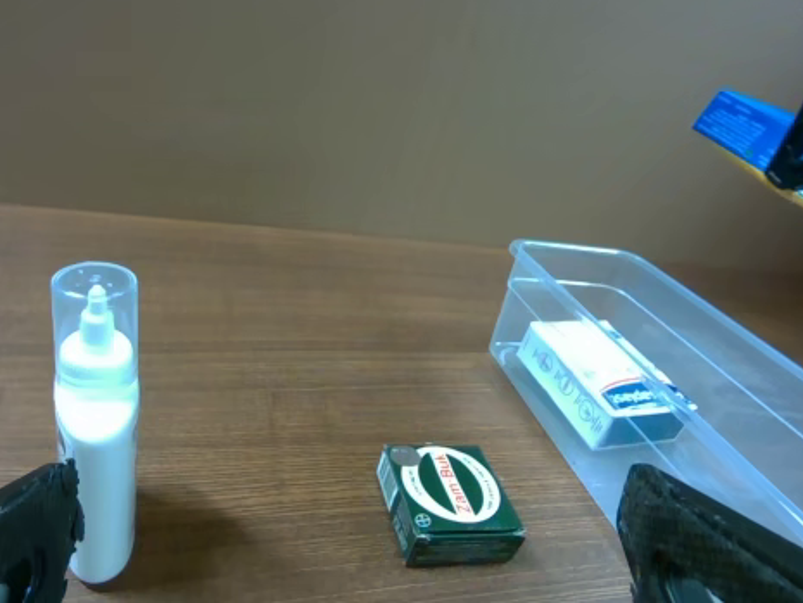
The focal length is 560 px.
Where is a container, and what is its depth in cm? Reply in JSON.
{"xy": [779, 448], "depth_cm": 36.3}
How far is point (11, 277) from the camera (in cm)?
44.4
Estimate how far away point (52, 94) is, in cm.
50.8
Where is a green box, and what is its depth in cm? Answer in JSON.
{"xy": [453, 517], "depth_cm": 28.6}
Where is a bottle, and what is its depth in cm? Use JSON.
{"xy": [97, 394], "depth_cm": 20.0}
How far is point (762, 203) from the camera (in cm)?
76.2
